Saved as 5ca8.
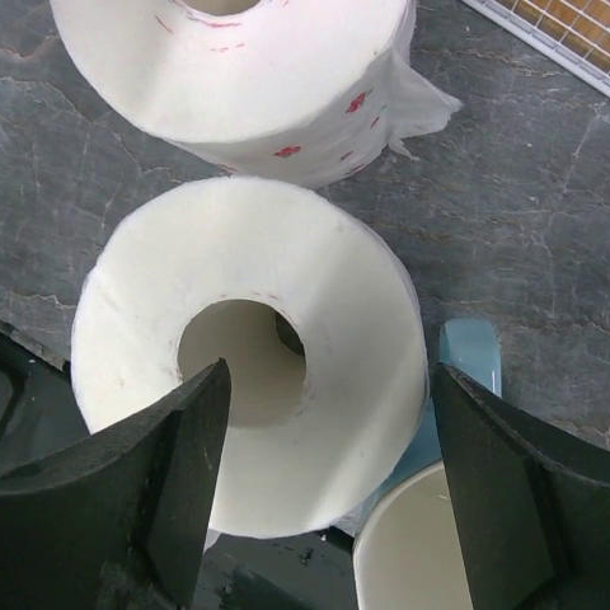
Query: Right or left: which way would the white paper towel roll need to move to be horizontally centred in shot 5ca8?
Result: right
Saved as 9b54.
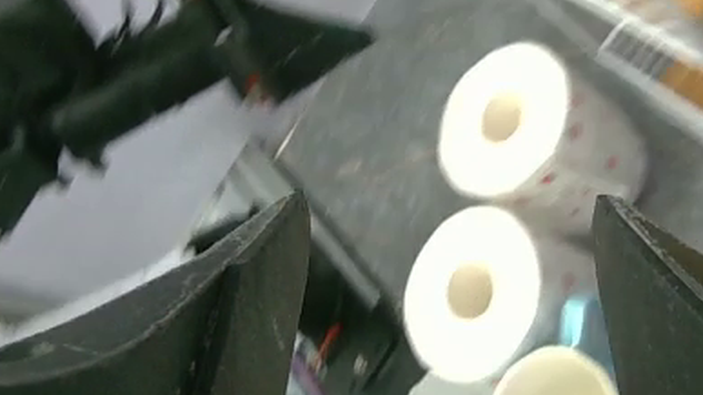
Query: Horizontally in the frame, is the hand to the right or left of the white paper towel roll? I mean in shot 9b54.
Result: left
